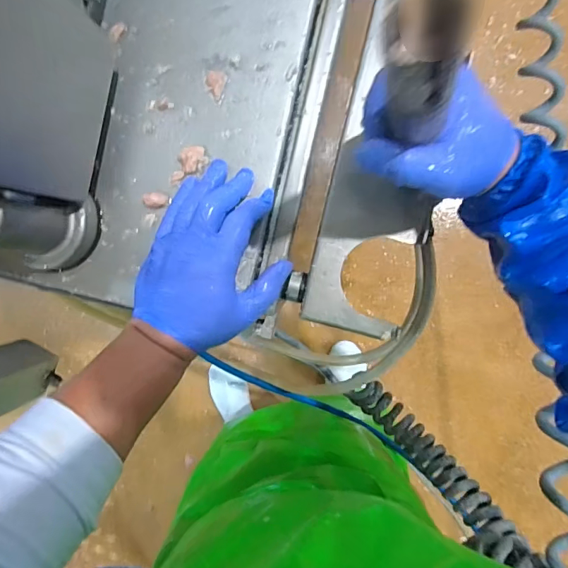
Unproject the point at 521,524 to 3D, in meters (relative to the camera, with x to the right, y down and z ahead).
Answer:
(0.619, 0.629, 1.193)

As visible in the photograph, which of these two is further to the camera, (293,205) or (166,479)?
(166,479)

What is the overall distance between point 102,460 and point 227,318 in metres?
0.134

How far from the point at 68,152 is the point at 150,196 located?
7.5cm

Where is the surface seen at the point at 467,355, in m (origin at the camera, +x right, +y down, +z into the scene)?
(0.534, 0.206, 1.296)

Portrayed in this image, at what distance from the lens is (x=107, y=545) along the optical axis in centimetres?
138.6

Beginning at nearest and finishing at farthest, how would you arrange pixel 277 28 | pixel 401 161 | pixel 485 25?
pixel 401 161 < pixel 277 28 < pixel 485 25

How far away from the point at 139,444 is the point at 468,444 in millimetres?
967

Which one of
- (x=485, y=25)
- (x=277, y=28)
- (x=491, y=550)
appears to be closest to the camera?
(x=277, y=28)

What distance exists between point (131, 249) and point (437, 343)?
1022 millimetres

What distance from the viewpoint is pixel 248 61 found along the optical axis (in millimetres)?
372

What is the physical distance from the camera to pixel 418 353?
3.990 ft

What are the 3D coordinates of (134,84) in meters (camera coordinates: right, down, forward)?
(-0.139, -0.185, 0.381)

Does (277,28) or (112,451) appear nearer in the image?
(112,451)

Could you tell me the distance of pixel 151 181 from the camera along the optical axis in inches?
15.23

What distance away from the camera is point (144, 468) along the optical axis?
4.426ft

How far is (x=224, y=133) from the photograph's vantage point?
1.243 feet

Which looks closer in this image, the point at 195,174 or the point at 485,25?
the point at 195,174

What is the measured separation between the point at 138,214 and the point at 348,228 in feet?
0.639

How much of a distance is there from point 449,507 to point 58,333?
46.81 inches

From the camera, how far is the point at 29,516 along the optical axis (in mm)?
250

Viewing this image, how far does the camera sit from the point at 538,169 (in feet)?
0.918

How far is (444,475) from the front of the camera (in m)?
0.652
